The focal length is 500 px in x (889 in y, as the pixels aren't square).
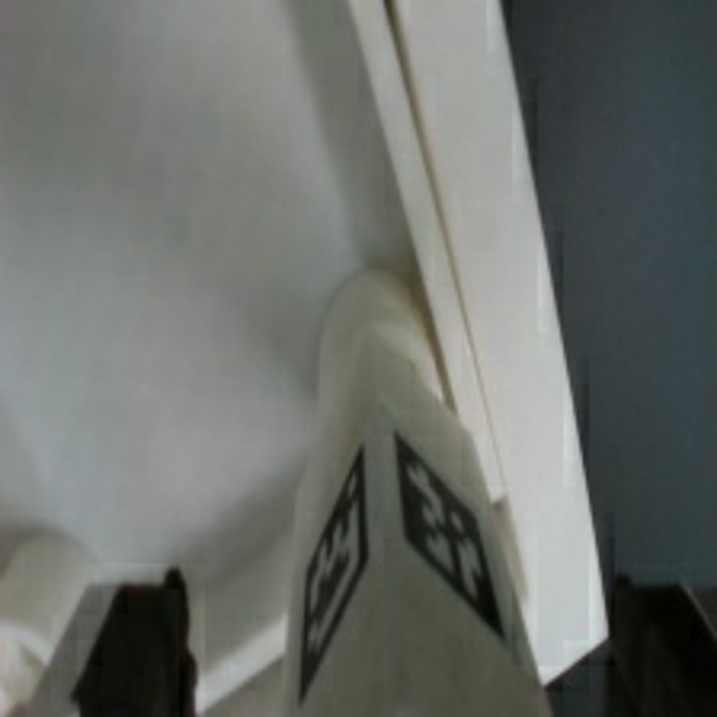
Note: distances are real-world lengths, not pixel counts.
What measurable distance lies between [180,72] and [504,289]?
0.09 m

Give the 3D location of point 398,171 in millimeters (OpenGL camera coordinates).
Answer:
(8, 24, -118)

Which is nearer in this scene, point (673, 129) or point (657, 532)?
point (673, 129)

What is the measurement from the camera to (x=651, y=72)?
144 mm

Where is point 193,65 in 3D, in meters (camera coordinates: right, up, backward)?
(-0.046, 0.043, -0.136)

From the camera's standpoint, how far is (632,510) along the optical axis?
0.18 metres

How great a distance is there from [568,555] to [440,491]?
0.230 ft

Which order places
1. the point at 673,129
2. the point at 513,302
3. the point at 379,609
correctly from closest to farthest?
1. the point at 379,609
2. the point at 513,302
3. the point at 673,129

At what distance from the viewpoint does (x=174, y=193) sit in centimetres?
14.3

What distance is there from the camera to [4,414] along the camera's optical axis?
0.509 ft

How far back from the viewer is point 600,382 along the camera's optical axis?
0.17 meters

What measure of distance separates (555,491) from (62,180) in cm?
14.5

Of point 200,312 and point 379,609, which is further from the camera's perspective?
point 200,312

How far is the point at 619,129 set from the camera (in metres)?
0.15

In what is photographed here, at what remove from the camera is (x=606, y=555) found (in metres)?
0.18

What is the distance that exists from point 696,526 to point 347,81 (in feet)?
0.49

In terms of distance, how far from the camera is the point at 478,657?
7.4 cm

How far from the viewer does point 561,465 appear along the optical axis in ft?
0.46

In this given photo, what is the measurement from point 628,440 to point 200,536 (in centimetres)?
14.4

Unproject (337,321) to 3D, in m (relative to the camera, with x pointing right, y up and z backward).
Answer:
(-0.007, 0.005, -0.144)

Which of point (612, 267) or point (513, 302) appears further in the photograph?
point (612, 267)

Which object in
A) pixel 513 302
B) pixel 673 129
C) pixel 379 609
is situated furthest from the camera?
pixel 673 129

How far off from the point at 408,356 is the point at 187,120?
0.07m
